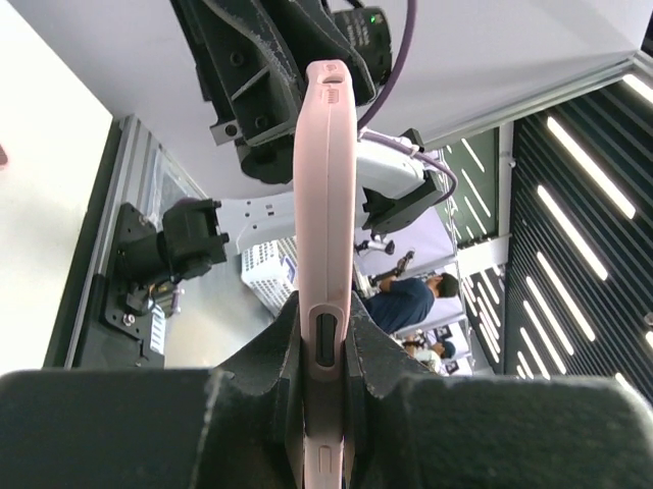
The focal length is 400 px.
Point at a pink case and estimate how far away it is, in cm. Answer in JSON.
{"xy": [324, 137], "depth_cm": 8.0}
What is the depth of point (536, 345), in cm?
499.9
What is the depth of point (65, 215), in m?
0.47
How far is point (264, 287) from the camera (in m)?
0.93
